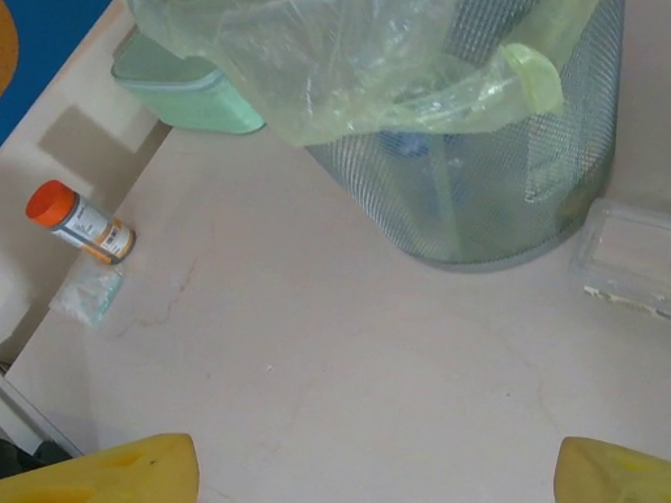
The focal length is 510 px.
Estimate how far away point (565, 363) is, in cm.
36.1
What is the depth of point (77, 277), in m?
0.626
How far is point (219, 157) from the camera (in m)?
0.637
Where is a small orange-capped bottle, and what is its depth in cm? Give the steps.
Pixel: (56, 207)
Opposite edges: (69, 242), (93, 205)
Size in the image = √((93 − 69)² + (242 − 205)²) = 44 px
Actual size ≈ 5.0 cm
Distance = focal length × actual size / size in the image = 510 × 5.0 / 44 = 58.0 cm
